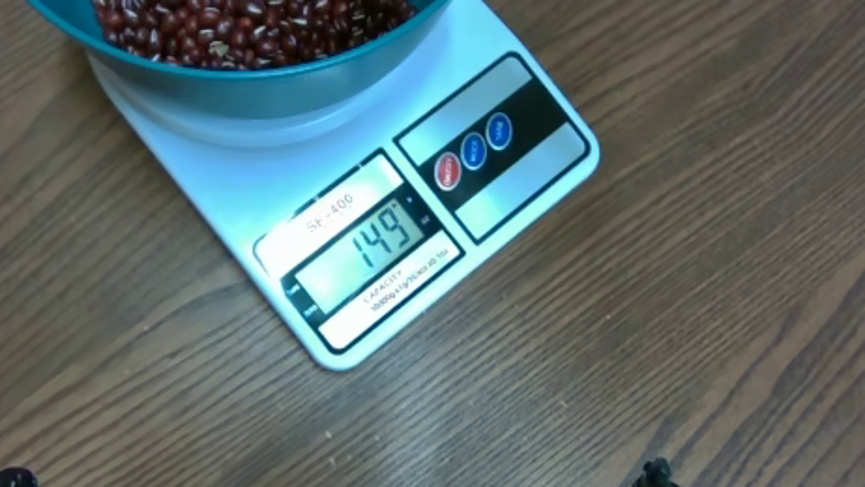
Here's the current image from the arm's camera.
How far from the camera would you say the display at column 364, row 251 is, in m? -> 0.244
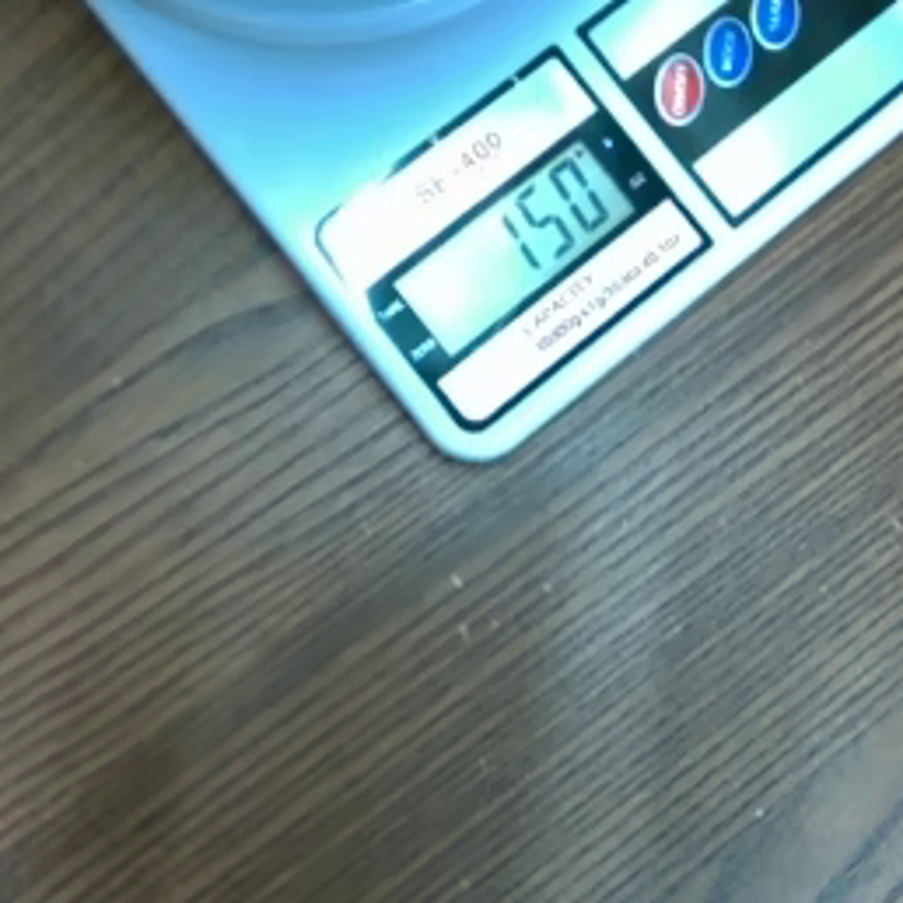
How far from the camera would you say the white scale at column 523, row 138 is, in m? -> 0.247
